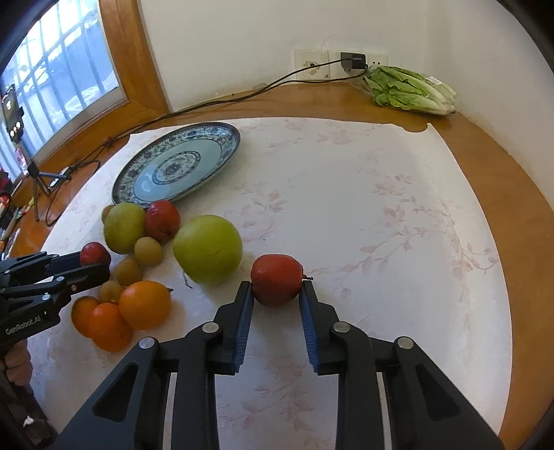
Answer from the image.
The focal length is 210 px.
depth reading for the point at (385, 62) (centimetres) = 39.8
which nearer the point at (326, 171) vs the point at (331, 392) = point at (331, 392)
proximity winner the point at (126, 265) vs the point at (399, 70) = point at (126, 265)
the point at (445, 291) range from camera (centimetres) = 11.3
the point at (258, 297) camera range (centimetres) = 11.4
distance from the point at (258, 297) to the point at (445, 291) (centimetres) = 12.9
